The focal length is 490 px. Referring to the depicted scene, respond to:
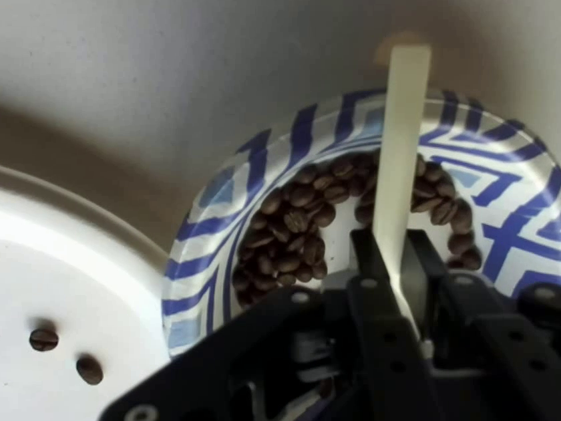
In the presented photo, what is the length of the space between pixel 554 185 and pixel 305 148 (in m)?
0.081

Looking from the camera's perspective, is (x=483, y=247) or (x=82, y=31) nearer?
(x=82, y=31)

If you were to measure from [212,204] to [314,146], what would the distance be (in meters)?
0.033

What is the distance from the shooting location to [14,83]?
0.527 ft

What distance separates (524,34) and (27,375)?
0.229 m

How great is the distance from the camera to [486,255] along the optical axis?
0.180m

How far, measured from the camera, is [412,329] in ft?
0.331

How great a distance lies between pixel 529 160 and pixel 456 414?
9.3 cm

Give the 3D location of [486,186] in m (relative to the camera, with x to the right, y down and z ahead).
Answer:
(0.070, -0.008, 0.164)

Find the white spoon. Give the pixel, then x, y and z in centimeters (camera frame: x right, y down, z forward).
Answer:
(401, 143), at (3.5, -1.9, 13.9)

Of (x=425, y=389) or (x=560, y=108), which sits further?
(x=560, y=108)

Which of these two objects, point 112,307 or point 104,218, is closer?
point 104,218

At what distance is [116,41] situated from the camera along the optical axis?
15.9 centimetres

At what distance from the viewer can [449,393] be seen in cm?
8.9

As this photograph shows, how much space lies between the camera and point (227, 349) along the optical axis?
102 millimetres

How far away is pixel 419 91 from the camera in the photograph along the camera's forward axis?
135 millimetres

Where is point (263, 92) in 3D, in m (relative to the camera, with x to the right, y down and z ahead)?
(-0.006, -0.041, 0.171)

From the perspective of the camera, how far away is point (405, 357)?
0.299 feet
